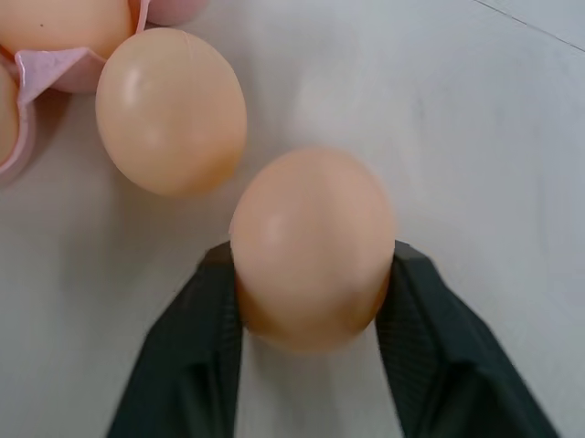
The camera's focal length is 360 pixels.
Am I right that the outer egg is wider than 7.1 centimetres? (Y/N) -> N
How far off is the outer egg from whoever took this picture? (in cm) -> 6.9 centimetres
